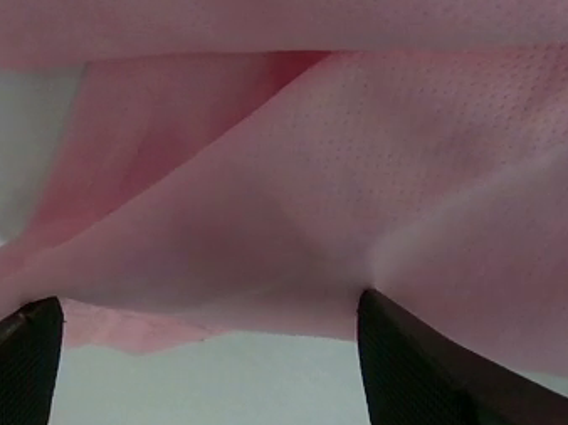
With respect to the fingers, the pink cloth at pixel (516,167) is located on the right.
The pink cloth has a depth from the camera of 11.4 cm.
